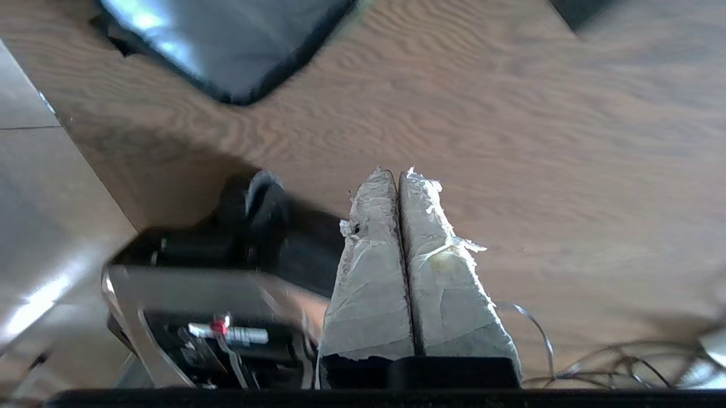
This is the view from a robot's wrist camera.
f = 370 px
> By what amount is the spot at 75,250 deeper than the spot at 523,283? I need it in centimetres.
21 centimeters
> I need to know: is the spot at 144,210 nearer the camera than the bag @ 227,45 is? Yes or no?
no
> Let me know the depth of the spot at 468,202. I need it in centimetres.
62 centimeters
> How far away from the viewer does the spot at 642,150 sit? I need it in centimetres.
51 centimeters
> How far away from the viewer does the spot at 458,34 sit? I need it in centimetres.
45 centimeters
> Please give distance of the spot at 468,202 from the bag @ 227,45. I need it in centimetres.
43 centimeters
